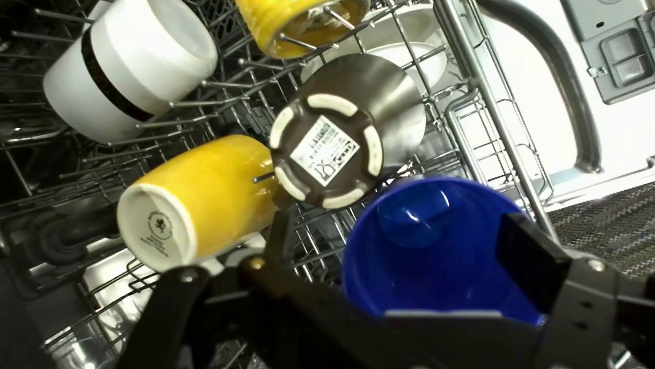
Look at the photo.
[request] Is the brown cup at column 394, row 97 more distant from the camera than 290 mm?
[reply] no
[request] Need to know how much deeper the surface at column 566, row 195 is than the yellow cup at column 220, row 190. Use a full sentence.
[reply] Subtracting the depth of the yellow cup at column 220, row 190 from that of the surface at column 566, row 195 gives 384 mm.
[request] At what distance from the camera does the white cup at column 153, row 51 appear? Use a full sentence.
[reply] The camera's distance to the white cup at column 153, row 51 comes out to 266 mm.
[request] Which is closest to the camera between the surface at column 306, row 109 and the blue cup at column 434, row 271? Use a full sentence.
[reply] In the depth comparison of the surface at column 306, row 109 and the blue cup at column 434, row 271, the closer one is the surface at column 306, row 109.
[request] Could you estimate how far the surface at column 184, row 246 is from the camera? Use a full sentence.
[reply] Along the camera's viewing axis, the surface at column 184, row 246 is 218 mm out.
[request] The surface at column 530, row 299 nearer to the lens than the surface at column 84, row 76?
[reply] yes
